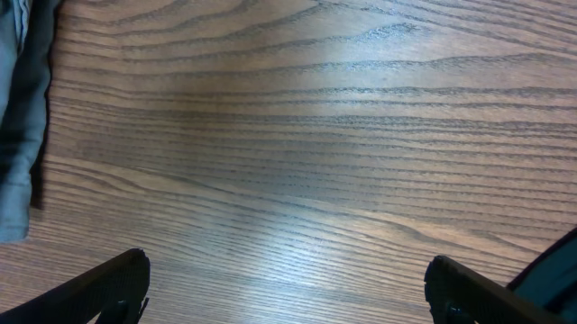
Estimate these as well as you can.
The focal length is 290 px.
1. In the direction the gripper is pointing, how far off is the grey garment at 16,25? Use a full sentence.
The forward distance from the fingertips along the tool axis to the grey garment at 16,25 is 0.074 meters.
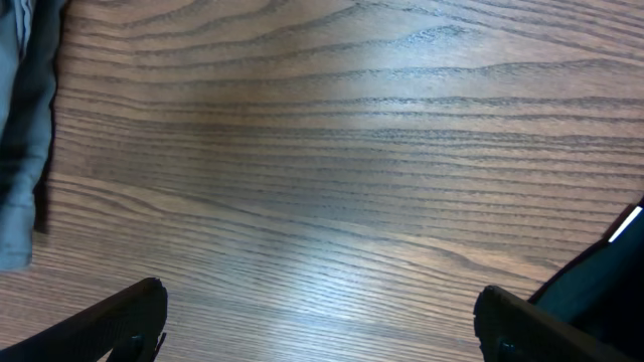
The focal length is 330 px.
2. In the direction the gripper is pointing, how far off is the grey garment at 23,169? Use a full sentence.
The forward distance from the fingertips along the tool axis to the grey garment at 23,169 is 0.090 meters.
